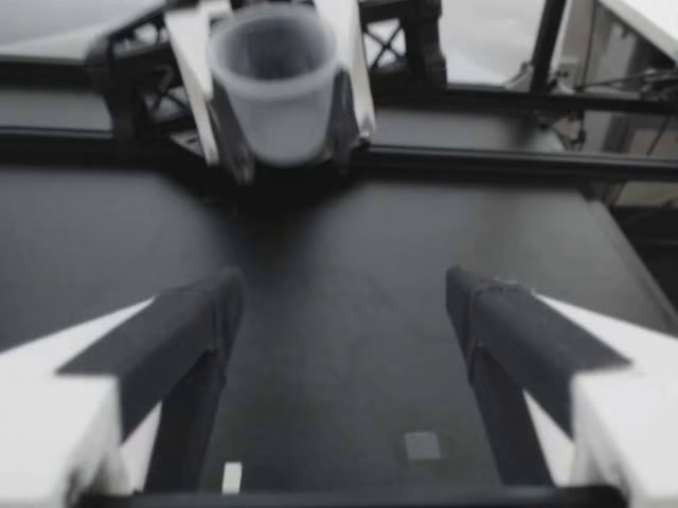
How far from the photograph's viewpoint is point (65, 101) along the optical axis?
2.283 ft

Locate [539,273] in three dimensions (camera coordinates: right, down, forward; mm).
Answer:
(138, 18, 520)

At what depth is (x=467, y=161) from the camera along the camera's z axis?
2.088 ft

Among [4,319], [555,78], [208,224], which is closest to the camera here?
[4,319]

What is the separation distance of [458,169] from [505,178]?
0.149ft

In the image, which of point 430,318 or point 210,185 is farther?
point 210,185

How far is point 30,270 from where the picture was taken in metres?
0.476

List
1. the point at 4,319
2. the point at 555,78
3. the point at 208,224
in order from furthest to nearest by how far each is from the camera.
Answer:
1. the point at 555,78
2. the point at 208,224
3. the point at 4,319

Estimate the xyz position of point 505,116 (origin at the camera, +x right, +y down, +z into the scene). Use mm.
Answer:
(163, -150, 755)

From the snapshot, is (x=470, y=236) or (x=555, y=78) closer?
(x=470, y=236)

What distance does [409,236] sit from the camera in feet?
1.790

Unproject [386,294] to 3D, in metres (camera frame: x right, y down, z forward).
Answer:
(0.019, 0.032, 0.484)

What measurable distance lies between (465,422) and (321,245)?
19.2 cm

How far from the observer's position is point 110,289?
0.466 metres

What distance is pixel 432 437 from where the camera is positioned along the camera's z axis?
385 mm

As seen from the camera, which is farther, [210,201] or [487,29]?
[487,29]

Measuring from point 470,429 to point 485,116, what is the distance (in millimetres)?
445

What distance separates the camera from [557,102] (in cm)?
78.3

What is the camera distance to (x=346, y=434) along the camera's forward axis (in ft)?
1.252

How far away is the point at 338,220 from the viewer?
557mm

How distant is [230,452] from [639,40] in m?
1.116

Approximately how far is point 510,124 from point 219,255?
15.07 inches

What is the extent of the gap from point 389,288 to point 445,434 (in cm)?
13.2
